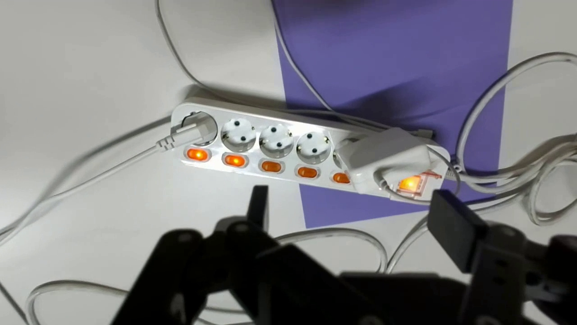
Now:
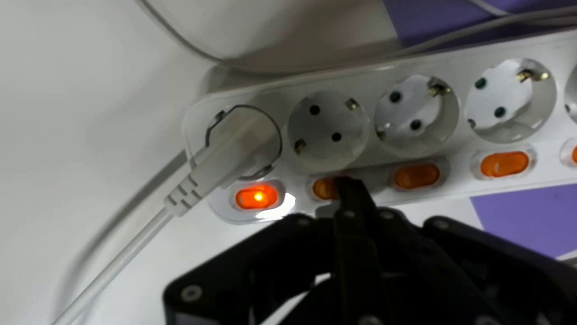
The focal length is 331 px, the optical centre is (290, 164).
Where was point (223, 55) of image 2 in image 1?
[201, 80]
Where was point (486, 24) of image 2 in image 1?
[323, 111]
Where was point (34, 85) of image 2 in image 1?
[91, 57]
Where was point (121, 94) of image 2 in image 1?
[140, 79]
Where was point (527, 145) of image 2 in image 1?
[317, 167]
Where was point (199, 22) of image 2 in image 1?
[194, 61]
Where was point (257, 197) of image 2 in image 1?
[197, 154]
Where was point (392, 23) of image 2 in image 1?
[284, 95]
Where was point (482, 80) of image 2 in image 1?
[310, 135]
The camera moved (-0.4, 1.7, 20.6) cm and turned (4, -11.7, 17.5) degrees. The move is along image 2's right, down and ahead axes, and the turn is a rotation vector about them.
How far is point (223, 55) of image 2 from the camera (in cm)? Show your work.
Match in image 1: (201, 80)
Lens distortion: small
Without the rotation = (201, 80) rotated by (-4, 11.7, -17.5) degrees = (254, 126)
Parallax in y = 126 - 55 = 71 px
Pixels from centre = 126 - 164 = -38 px
Depth = (focal length * move down - pixels from centre * move ahead) / parallax = (331 * 1.7 - (-38) * 20.6) / 71 = (562.7 - (-782.8)) / 71 = 1345.5 / 71 = 19.0 cm
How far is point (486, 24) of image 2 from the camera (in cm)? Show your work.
Match in image 1: (323, 111)
Lens distortion: small
Without the rotation = (323, 111) rotated by (-4, 11.7, -17.5) degrees = (377, 115)
Parallax in x = 377 - 486 = -109 px
Pixels from centre = 377 - 290 = 87 px
Depth = (focal length * move right - pixels from centre * move ahead) / parallax = (331 * (-0.4) - 87 * 20.6) / (-109) = (-132.4 - 1792.2) / (-109) = -1924.6 / (-109) = 17.7 cm
